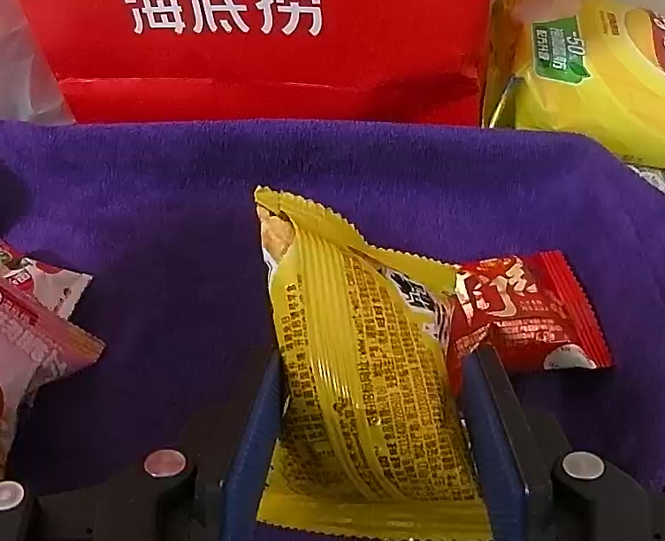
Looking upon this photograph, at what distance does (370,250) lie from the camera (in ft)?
0.426

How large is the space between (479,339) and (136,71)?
199 mm

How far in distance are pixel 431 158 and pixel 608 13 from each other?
13.8cm

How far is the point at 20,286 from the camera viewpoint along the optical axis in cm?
21.0

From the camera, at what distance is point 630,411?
154 mm

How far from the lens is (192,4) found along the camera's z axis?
204 mm

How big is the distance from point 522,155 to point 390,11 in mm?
81

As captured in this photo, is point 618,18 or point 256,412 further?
point 618,18

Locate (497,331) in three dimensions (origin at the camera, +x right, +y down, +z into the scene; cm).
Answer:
(5.4, 2.1, 17.3)

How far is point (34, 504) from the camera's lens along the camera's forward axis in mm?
71

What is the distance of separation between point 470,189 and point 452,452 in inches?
5.73

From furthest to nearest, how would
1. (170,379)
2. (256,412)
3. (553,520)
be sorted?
(170,379), (256,412), (553,520)

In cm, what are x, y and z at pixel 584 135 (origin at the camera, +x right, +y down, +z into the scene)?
(10.7, -5.7, 21.0)

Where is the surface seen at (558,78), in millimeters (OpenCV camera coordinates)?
(103, -87, 224)

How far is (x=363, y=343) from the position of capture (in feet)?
0.366

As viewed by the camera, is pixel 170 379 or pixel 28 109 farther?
pixel 28 109

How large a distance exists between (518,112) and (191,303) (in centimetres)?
16.7

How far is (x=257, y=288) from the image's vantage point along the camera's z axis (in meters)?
0.223

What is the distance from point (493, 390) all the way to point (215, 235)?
169mm

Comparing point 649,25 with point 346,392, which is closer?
point 346,392

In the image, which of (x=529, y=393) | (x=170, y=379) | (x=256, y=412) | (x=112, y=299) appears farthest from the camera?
(x=112, y=299)

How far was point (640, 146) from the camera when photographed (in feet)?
0.735

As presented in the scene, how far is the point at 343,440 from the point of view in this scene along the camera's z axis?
107 mm
